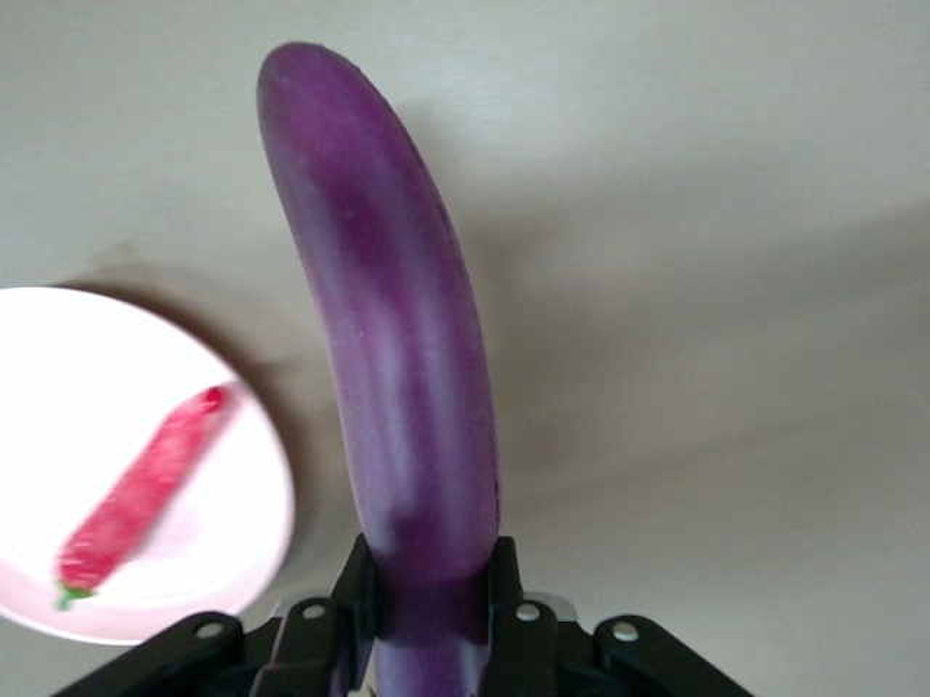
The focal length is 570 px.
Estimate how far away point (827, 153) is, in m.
0.245
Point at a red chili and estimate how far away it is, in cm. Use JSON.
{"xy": [147, 487], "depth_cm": 27.8}
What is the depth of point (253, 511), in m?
0.293
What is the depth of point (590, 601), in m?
0.325
